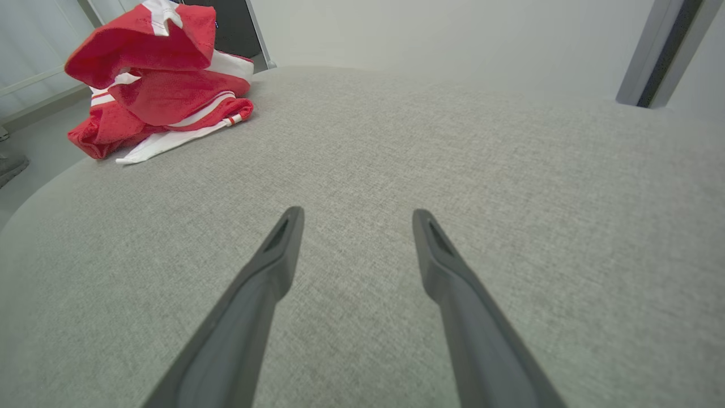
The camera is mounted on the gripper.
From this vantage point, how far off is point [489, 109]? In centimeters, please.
25.4cm.
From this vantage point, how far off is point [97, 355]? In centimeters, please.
13.6cm.
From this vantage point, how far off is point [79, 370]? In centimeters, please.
13.3cm.
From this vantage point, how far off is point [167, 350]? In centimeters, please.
13.0cm.
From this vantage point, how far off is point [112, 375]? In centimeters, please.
12.6cm.
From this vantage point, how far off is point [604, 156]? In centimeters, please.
17.7cm.
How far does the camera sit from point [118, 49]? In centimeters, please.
23.4cm.
